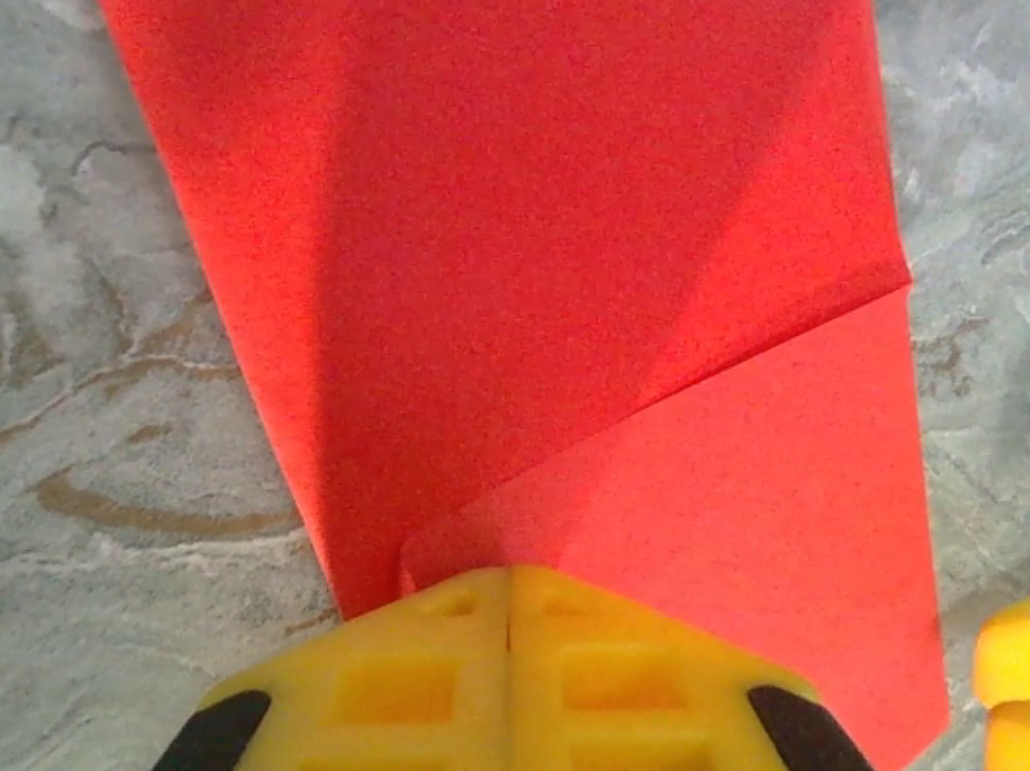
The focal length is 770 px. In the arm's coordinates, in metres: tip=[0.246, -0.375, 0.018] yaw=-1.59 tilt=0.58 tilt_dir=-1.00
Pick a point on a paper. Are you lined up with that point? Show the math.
Paper: pixel (521, 187)
Where the gripper would land: (497, 605)
Error right in the picture ≈ 0.002 m
Error up in the picture ≈ 0.051 m
Picture right, in the arm's axes = (cos(yaw), sin(yaw)) = (cos(-1.59), sin(-1.59)) = (-0.019, -1.000)
Picture up, in the arm's axes = (-sin(yaw), cos(yaw)) = (1.000, -0.019)
Move = error right × picture right + error up × picture up = 0.002 × (-0.019, -1.000) + 0.051 × (1.000, -0.019) = (0.051, -0.003) m
Goal = tip + move = (0.246, -0.375) + (0.051, -0.003) = (0.297, -0.378) m
Length of the move = √(0.051² + (-0.003)²) = 0.051 m
Lined up (within 0.02 m)? 0.051 ≥ 0.02, so no
